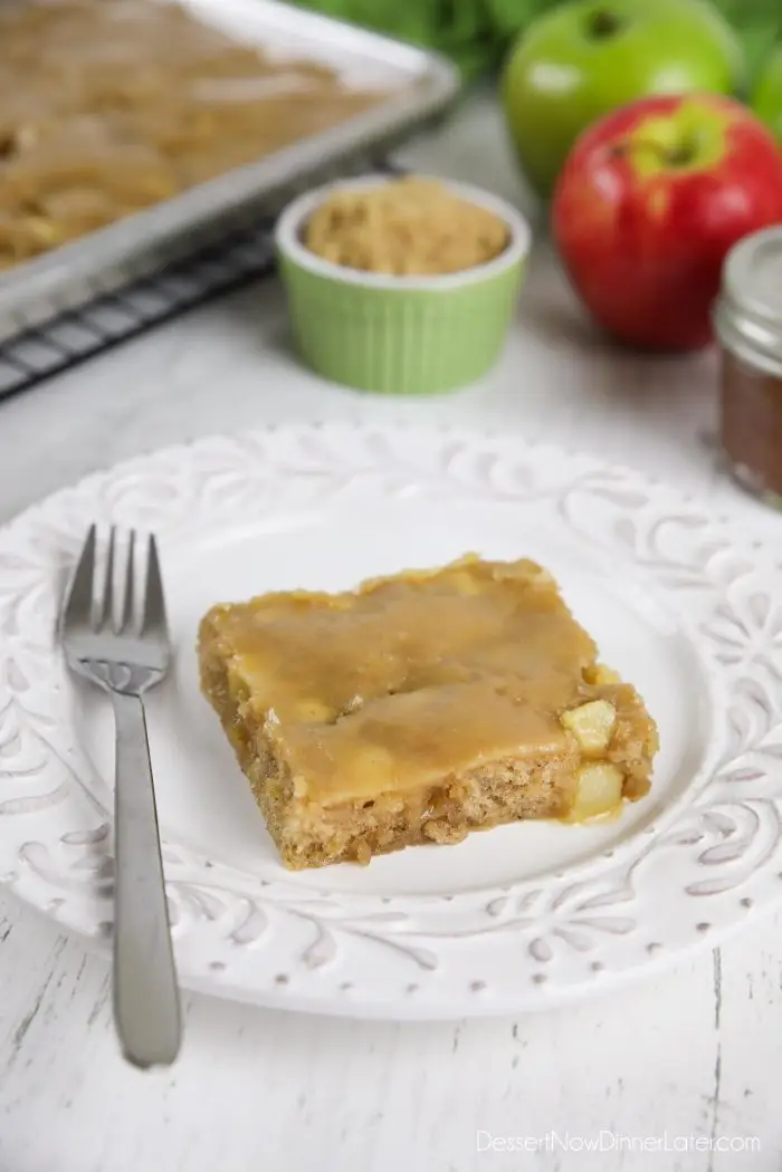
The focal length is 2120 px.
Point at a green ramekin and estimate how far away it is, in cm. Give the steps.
Location: (400, 307)
Edges: (287, 298), (511, 314)
Size in the image = sqrt((511 - 287)^2 + (314 - 298)^2) = 225 px
True size ≈ 8.6 cm
Distance = focal length * true size / size in the image = 2120 * 8.6 / 225 = 81.0 cm
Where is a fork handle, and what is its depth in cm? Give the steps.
Location: (140, 903)
Edges: (125, 695), (150, 1064)
Size in the image = sqrt((150 - 125)^2 + (1064 - 695)^2) = 370 px
True size ≈ 9.4 cm
Distance = focal length * true size / size in the image = 2120 * 9.4 / 370 = 53.9 cm
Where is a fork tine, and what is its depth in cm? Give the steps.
Location: (82, 585)
Edges: (74, 625), (93, 525)
Size in the image = sqrt((93 - 74)^2 + (625 - 525)^2) = 102 px
True size ≈ 3.1 cm
Distance = focal length * true size / size in the image = 2120 * 3.1 / 102 = 64.4 cm
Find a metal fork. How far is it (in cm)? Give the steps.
Location: (136, 829)
Edges: (113, 530), (155, 1064)
Size in the image = sqrt((155 - 113)^2 + (1064 - 530)^2) = 536 px
True size ≈ 14.5 cm
Distance = focal length * true size / size in the image = 2120 * 14.5 / 536 = 57.4 cm
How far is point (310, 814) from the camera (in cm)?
57.2
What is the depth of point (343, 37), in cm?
100.4
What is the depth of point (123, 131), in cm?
89.9
